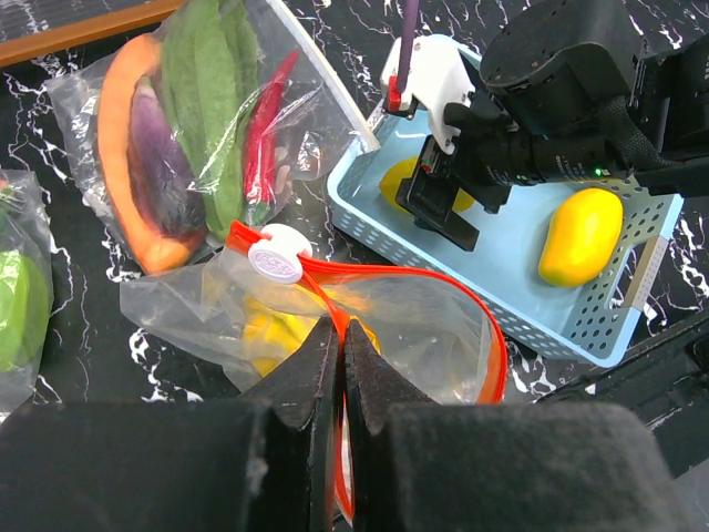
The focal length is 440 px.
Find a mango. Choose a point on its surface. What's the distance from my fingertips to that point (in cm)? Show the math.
Where the fingertips would meet: at (341, 324), depth ~ 14.9 cm
Mango: at (581, 234), depth ~ 42.7 cm
Ahead = object depth - fingertip depth = 42.7 - 14.9 = 27.8 cm
Right of the fingertips ~ 23.4 cm
Down from the fingertips ~ -5.3 cm
Straight-line distance = sqrt(ahead**2 + right**2 + down**2) = sqrt(27.8**2 + 23.4**2 + (-5.3)**2) = 36.7 cm
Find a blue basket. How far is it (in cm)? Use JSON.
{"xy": [622, 321], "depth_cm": 38.0}
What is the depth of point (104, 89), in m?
0.410
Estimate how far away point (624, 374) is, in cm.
45.7
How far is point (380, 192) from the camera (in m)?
0.459
